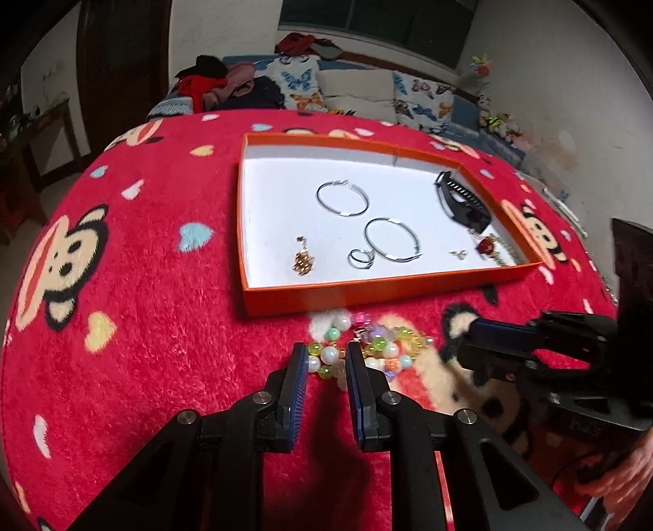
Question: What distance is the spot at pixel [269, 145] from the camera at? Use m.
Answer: That's 0.233 metres.

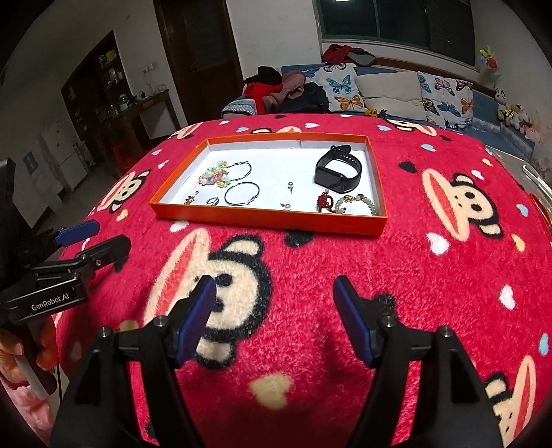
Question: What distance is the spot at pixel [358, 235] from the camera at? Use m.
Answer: That's 0.215 metres.

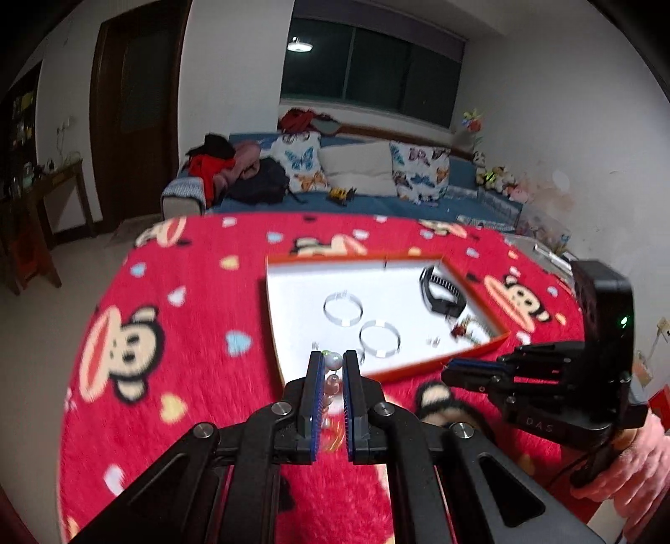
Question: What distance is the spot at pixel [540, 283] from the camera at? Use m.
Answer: That's 0.465 metres.

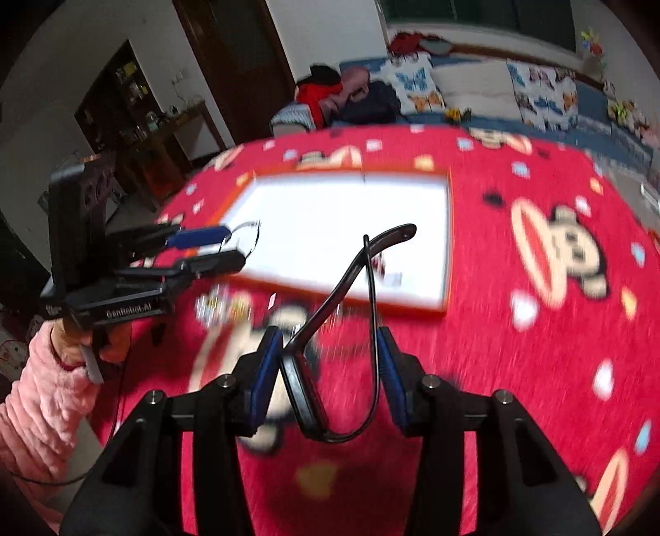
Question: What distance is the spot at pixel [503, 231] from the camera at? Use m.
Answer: That's 0.232 metres.

